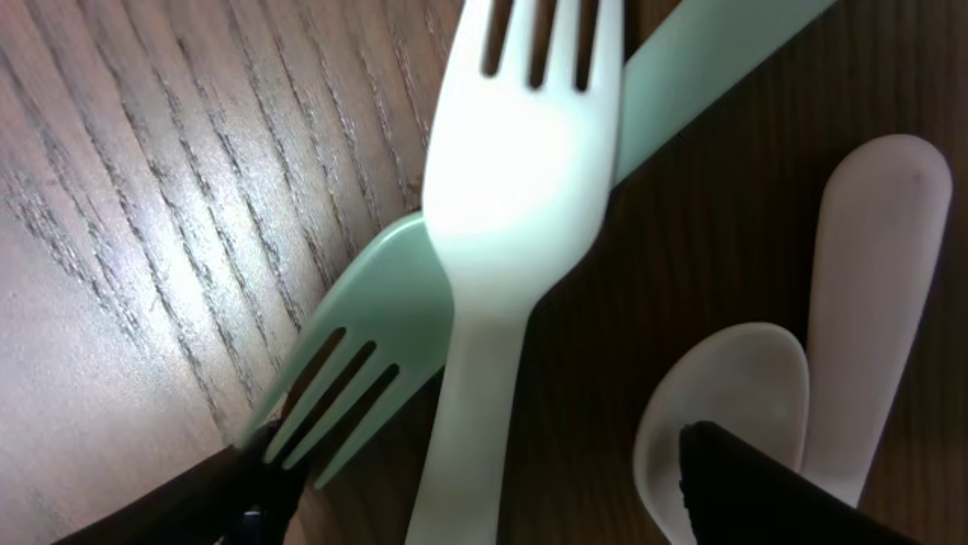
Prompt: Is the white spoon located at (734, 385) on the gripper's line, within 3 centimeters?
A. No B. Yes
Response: A. No

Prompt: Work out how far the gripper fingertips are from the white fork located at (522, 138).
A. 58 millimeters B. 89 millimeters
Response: A. 58 millimeters

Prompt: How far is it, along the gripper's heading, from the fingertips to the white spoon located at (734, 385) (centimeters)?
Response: 0.6 centimeters

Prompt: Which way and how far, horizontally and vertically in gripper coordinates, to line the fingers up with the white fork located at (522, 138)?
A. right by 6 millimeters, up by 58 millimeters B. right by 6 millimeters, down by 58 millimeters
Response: A. right by 6 millimeters, up by 58 millimeters

